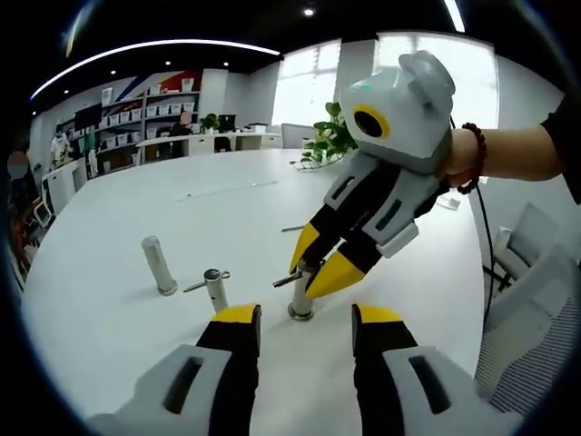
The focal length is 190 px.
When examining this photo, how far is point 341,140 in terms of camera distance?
0.72 metres

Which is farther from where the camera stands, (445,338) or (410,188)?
(445,338)

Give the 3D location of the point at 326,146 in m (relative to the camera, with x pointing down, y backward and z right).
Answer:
(-0.302, -0.736, 0.098)

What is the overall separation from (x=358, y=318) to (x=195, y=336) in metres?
0.14

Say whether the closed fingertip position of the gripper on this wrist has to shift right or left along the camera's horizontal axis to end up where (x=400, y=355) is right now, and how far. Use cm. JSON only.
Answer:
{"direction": "right", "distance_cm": 3.4}

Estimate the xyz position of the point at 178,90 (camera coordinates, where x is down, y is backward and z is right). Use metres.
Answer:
(-3.431, -3.367, -3.247)

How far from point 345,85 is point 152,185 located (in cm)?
312.2

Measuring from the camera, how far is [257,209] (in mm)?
375

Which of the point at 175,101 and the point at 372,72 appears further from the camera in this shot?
the point at 175,101

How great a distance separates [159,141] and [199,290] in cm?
332.7

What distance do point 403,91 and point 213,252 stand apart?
10.51 inches

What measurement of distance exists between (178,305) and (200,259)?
79 mm

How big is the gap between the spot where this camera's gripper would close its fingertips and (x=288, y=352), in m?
0.06

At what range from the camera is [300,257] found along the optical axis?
16.1cm

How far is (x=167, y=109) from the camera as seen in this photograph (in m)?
3.39

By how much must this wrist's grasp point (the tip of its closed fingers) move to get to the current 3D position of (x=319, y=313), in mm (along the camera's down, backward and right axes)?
(36, -66, 14)

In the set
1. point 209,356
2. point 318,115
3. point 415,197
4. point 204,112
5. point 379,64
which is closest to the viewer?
point 209,356

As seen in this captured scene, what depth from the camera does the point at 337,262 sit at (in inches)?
5.28

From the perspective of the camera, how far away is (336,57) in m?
2.50

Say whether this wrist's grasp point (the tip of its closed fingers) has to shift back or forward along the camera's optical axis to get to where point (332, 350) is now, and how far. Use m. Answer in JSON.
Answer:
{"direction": "forward", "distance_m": 0.028}

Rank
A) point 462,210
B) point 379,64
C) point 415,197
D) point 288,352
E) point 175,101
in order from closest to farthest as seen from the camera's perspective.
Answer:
point 415,197 < point 288,352 < point 462,210 < point 379,64 < point 175,101

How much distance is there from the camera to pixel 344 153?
741 millimetres

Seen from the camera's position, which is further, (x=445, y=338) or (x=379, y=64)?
(x=379, y=64)

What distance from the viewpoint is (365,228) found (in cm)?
13.3

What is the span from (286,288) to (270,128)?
14.788 feet

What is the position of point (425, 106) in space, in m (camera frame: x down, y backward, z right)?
(-0.067, -0.081, 0.072)

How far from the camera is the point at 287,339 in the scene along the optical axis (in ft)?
0.49
